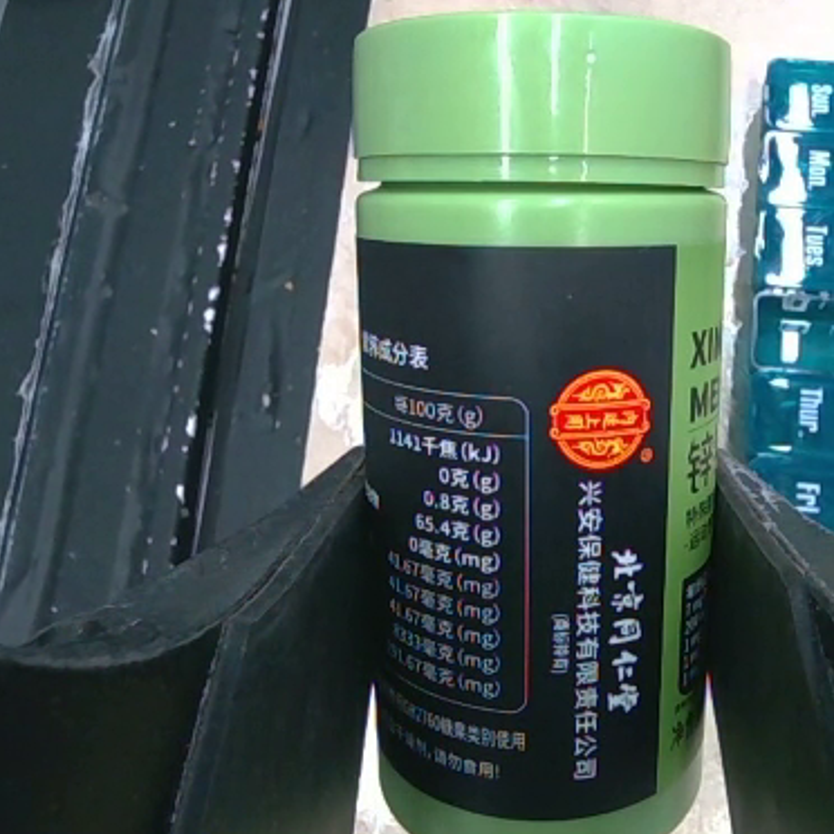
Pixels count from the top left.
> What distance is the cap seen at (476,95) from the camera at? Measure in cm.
9.5
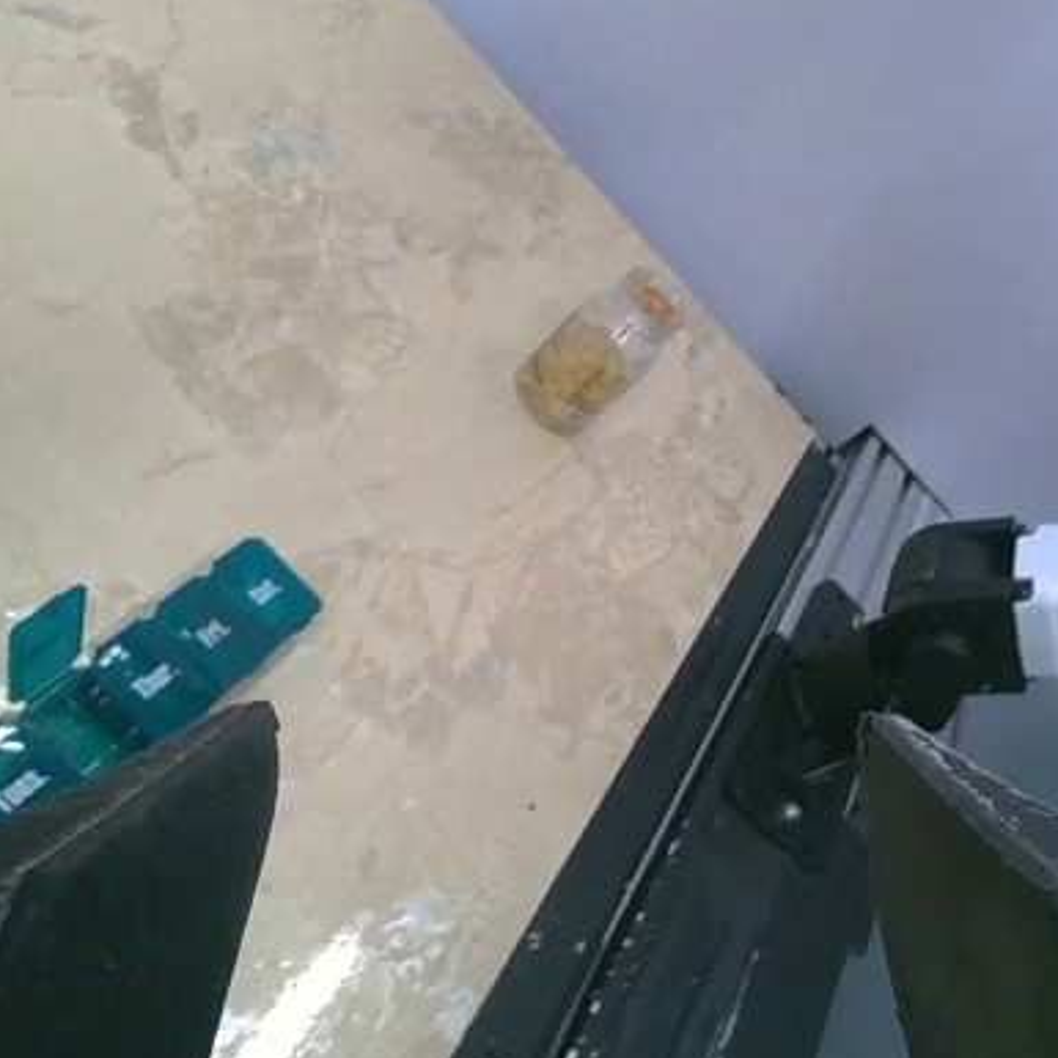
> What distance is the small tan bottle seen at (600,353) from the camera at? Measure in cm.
56.3
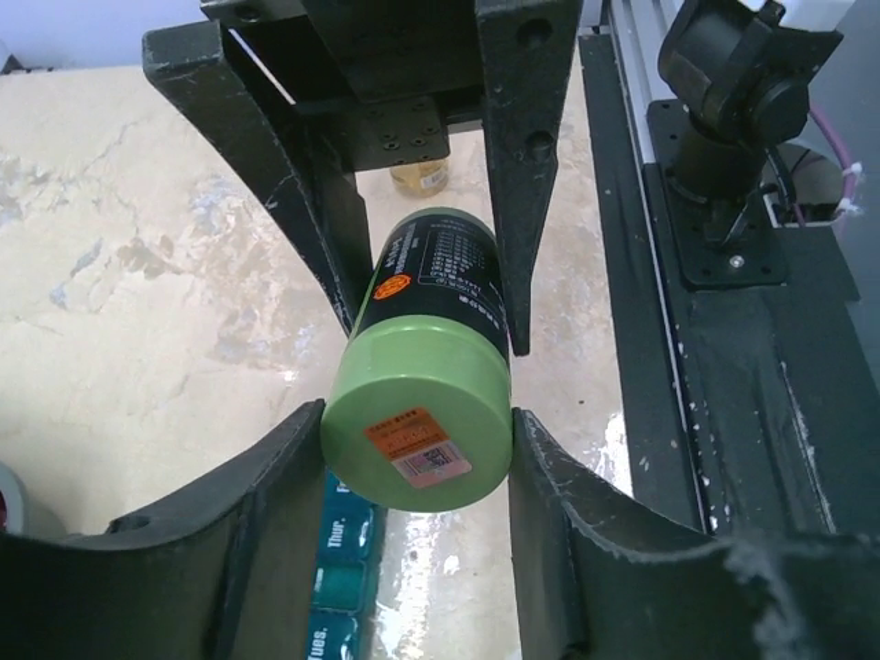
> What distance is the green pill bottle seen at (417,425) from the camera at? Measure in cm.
12.9
